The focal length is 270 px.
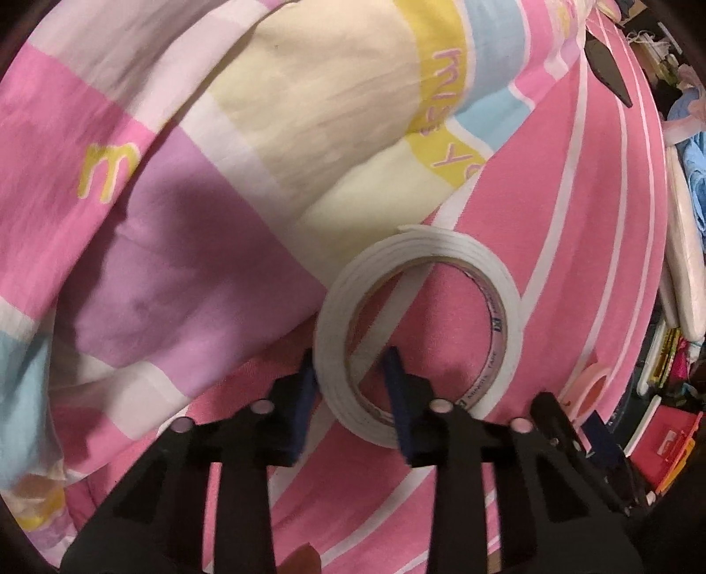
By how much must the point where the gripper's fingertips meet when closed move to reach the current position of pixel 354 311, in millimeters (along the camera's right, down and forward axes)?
(1, -25, -26)

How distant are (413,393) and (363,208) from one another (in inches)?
2.94

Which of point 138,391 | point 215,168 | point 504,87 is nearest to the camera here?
point 215,168

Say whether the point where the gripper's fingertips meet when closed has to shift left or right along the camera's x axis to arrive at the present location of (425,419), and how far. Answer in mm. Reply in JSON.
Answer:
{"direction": "right", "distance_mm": 23}

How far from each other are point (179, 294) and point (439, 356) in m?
0.111

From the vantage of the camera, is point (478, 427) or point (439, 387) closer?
point (478, 427)

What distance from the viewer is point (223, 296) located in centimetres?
9.2

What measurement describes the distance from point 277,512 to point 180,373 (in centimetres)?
10.1

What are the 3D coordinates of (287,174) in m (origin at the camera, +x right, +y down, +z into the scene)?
(-0.019, -0.033, 0.074)

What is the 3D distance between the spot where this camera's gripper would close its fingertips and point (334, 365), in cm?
2.8

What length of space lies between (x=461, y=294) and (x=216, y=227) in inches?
4.12

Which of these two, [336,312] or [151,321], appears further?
[336,312]

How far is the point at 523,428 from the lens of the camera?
63 mm

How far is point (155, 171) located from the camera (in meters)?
0.047

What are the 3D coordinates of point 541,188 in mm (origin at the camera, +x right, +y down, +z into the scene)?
(113, -58, 125)

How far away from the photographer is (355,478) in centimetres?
11.7

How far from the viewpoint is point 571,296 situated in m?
0.125

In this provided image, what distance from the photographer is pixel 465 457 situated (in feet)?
0.181

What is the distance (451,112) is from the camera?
106 mm

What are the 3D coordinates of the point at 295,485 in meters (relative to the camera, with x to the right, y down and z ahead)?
(-0.030, 0.105, 0.113)

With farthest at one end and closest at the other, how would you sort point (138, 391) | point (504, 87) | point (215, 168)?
point (504, 87) > point (138, 391) > point (215, 168)

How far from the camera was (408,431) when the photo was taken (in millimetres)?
72

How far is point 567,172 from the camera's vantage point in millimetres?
127

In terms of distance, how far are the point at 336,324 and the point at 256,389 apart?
0.050 m

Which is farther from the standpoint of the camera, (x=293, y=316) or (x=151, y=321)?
(x=293, y=316)

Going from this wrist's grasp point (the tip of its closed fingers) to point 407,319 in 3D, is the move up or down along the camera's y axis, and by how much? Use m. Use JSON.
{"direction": "up", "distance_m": 0.020}

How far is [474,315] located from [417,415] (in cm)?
6.4
